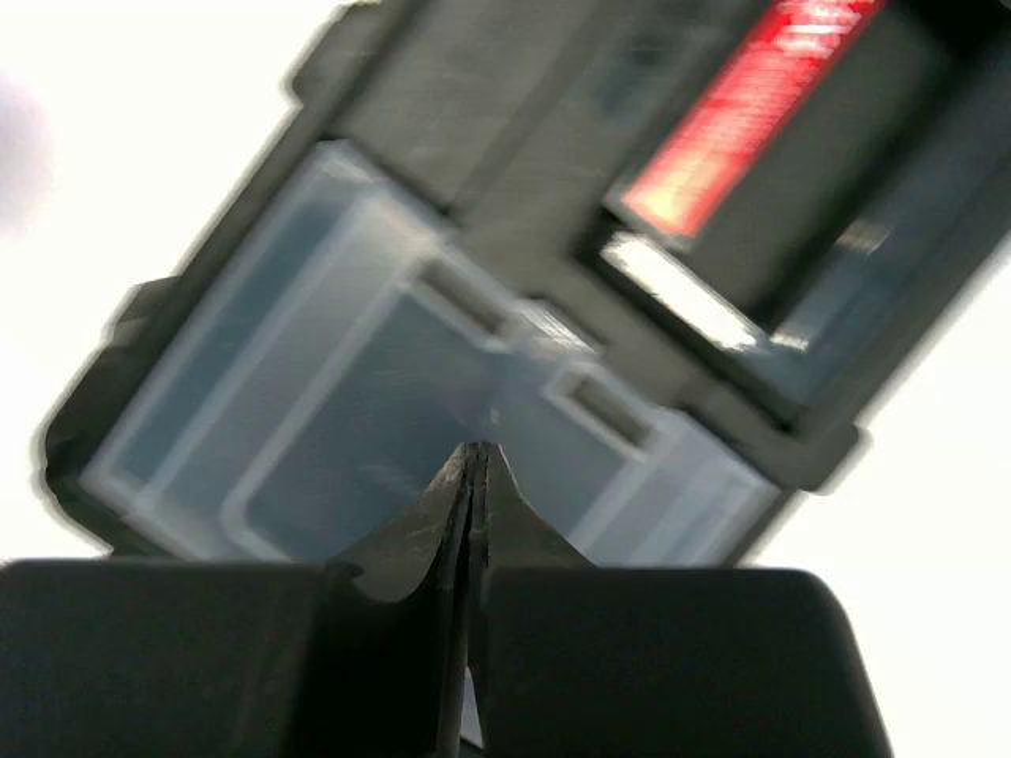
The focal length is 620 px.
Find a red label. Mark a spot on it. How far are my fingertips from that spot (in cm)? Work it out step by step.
Where the fingertips would meet: pixel (479, 457), depth ≈ 14.9 cm
Red label: pixel (792, 48), depth ≈ 14.3 cm
Ahead = object depth − fingertip depth = 14.3 − 14.9 = -0.6 cm
Right of the fingertips ≈ 7.3 cm
Down from the fingertips ≈ -9.6 cm
Total distance = √(ahead² + right² + down²) = √((-0.6)² + 7.3² + (-9.6)²) = 12.1 cm
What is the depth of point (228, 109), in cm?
34.0
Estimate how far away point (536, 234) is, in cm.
14.7
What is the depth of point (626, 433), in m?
0.156
